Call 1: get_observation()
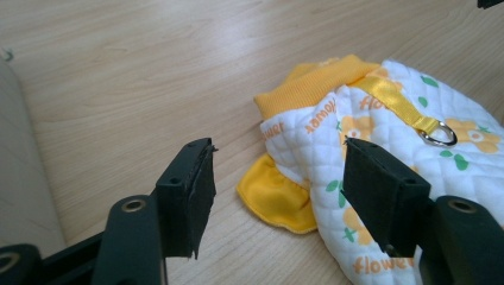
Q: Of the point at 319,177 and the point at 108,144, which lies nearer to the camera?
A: point at 319,177
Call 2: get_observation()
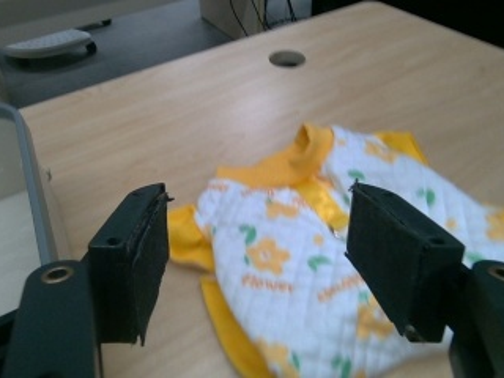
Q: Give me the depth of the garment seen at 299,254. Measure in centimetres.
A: 23.2
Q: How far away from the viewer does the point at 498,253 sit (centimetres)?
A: 21.6
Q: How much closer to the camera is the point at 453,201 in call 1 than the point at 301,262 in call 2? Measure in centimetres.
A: 16.3
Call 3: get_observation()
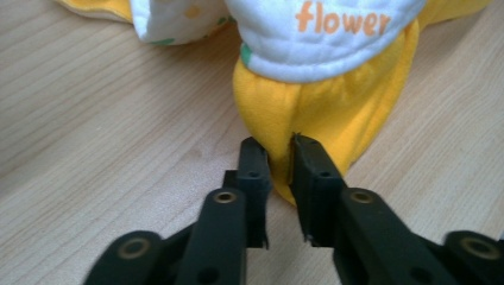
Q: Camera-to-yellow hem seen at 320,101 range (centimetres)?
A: 8.6
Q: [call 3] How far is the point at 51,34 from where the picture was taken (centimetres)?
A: 14.6
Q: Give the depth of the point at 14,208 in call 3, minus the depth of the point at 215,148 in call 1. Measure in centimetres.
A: -8.6
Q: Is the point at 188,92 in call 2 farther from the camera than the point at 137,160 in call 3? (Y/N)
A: Y.
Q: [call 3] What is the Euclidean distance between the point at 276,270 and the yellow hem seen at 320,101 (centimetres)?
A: 7.7
